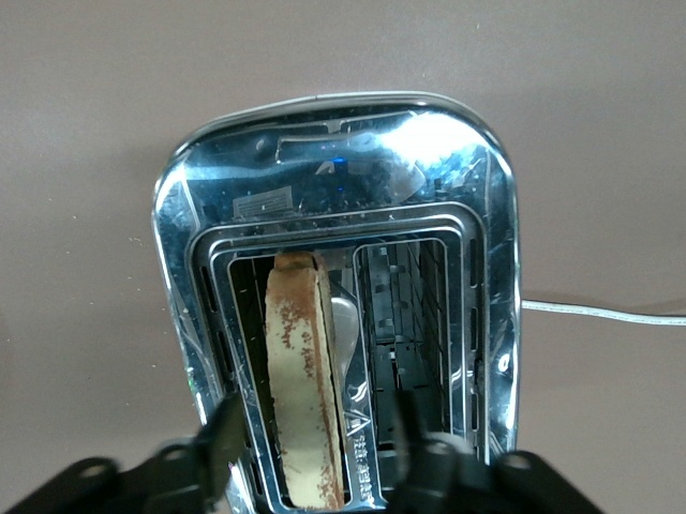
What's the camera depth reading for pixel (176, 354), in mm? Digits only.
Answer:
396
pixel (108, 108) vs pixel (34, 440), which is further away
Answer:
pixel (34, 440)
What depth does the camera see pixel (256, 316) at, in mm? Digits only.
Answer:
186
